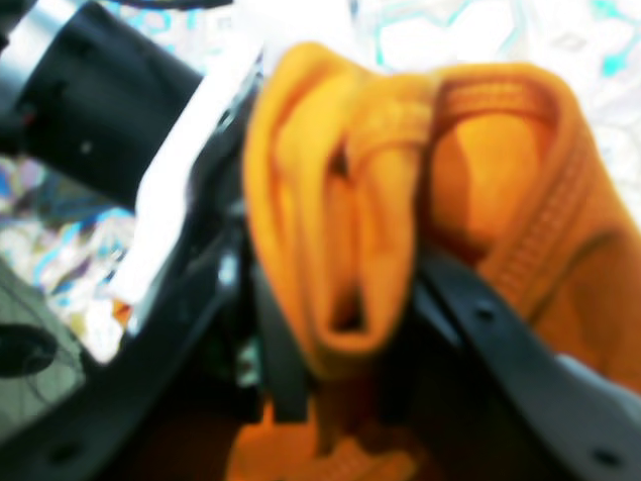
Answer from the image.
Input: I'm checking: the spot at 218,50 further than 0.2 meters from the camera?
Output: Yep.
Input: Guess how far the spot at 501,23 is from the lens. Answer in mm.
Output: 273 millimeters.
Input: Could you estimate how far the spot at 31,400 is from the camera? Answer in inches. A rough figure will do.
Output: 42 inches.
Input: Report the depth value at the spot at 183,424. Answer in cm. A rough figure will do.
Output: 8 centimeters.
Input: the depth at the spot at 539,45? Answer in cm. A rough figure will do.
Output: 26 centimeters.
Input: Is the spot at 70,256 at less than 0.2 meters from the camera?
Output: Nope.
